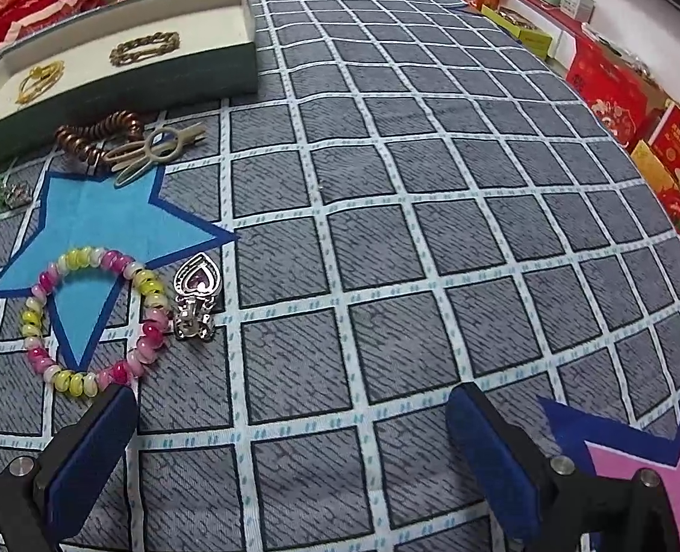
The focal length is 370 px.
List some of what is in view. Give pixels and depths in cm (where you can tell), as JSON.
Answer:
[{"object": "pink-and-yellow beaded bracelet", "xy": [96, 319]}, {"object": "silver heart-shaped clip", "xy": [196, 301], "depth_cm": 12.6}]

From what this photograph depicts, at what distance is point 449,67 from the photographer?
0.24m

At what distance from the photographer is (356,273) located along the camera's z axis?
0.14 metres

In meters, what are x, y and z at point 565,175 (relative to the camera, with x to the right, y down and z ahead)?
(0.137, -0.059, 0.186)

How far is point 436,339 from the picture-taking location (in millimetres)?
130

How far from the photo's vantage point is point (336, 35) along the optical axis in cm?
25.5

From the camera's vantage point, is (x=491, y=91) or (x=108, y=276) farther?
(x=491, y=91)

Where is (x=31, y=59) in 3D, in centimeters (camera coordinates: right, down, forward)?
(-33.2, -25.0, 25.0)

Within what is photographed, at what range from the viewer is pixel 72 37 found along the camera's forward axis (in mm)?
256

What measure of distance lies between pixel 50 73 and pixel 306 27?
0.24 metres

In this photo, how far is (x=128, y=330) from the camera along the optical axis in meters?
0.12

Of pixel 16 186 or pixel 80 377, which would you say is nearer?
pixel 80 377

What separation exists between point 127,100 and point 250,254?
0.443 ft

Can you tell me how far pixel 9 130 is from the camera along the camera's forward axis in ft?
0.50

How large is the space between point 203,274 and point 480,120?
0.602 ft

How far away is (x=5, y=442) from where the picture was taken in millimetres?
90

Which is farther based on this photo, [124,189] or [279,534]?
[124,189]

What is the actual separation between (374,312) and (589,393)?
0.10 m
